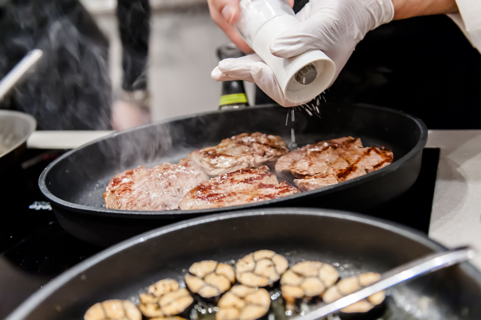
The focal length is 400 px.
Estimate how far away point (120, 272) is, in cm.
26.6
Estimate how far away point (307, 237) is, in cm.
28.2
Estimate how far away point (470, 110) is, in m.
0.529
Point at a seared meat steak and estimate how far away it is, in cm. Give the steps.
Position in the image: (236, 189)
Endpoints: (181, 199), (297, 188)
Apparent span = √((297 - 181)² + (199 - 188)²) = 117 px
Real span ≈ 10.5 cm
Depth = focal length × real span / apparent span = 400 × 10.5 / 117 = 35.9 cm
